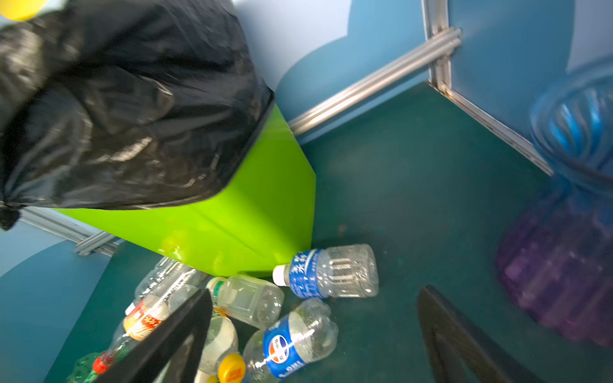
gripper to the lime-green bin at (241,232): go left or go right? left
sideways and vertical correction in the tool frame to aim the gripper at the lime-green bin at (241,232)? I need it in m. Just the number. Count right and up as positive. [-0.087, -0.105]
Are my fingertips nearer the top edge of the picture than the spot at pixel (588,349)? yes
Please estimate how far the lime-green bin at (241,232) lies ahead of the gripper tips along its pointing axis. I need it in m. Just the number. 0.166
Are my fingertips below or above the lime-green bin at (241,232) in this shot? below
